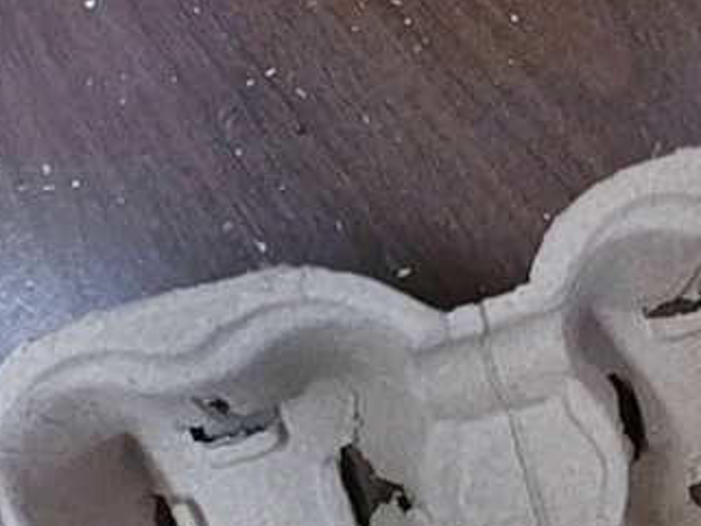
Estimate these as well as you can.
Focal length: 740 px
[INFO] measured distance the spot at column 53, row 311 to the spot at column 614, row 431 (cm): 13.5
[INFO] measured distance the spot at column 127, row 426 to the spot at column 138, row 184 (cm): 6.0
[INFO] measured distance the spot at column 503, row 68 to the spot at column 584, row 291 (cm): 6.6
[INFO] depth at the spot at column 53, row 311 (cm): 17.9
[INFO] d_depth(the spot at column 503, row 68, the spot at column 614, row 431) (cm): 5.2
[INFO] the spot at column 127, row 426 camera depth (cm): 16.6
[INFO] the spot at column 138, row 184 distance to camera (cm): 18.3
[INFO] camera depth of the spot at column 584, row 291 (cm): 14.9
